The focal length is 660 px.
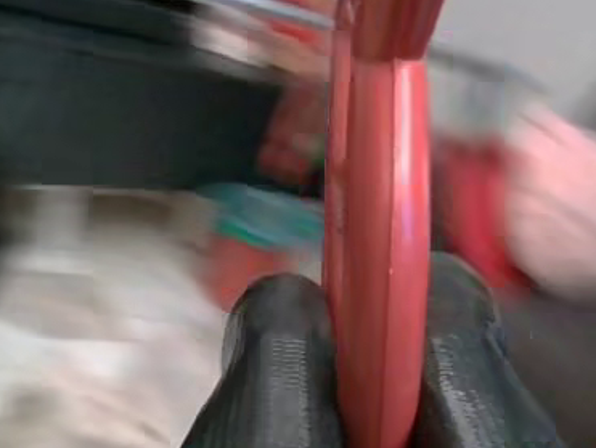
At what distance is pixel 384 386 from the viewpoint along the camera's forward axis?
6.2cm

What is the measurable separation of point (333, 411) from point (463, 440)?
0.041ft

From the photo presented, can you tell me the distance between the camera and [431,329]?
6.7 centimetres

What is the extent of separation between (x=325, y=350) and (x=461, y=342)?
0.046 feet

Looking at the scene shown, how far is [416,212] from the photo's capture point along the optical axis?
6.3 centimetres

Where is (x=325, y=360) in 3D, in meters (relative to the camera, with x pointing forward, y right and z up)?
(0.067, 0.003, -0.014)

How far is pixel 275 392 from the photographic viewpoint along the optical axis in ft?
0.20

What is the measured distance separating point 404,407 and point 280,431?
13mm

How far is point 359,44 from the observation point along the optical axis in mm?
65

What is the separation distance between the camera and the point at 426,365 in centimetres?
6.4

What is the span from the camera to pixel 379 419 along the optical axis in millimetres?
62

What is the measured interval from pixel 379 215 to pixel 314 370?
0.02 metres

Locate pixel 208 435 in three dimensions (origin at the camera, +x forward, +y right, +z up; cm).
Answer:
(5.9, -0.8, -2.0)

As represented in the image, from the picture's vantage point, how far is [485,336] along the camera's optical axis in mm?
67

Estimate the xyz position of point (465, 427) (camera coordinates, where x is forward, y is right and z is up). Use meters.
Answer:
(0.057, 0.015, -0.018)

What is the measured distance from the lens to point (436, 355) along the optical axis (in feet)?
0.21
